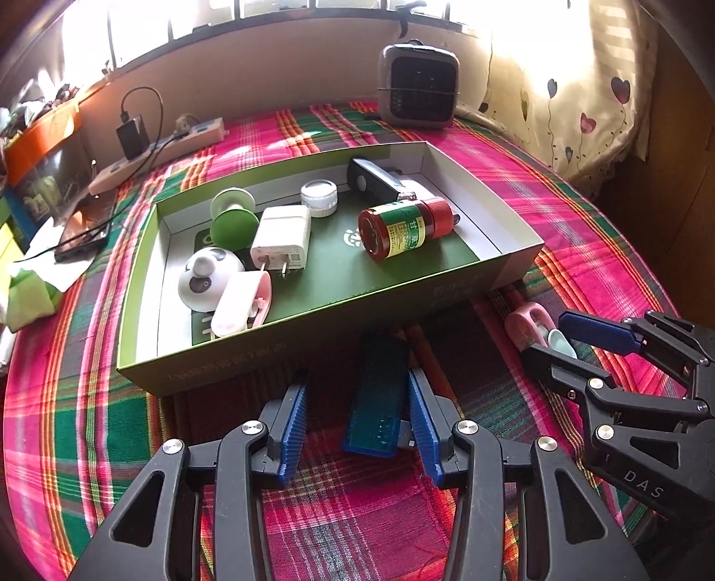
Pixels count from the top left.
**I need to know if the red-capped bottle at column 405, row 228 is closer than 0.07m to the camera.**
No

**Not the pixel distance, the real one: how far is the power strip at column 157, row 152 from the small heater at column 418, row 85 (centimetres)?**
38.9cm

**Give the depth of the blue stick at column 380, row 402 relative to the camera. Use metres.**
0.112m

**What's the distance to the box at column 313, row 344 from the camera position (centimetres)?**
12.4cm

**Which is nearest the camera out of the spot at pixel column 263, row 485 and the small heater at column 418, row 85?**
The spot at pixel column 263, row 485

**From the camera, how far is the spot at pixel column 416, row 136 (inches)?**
12.3in

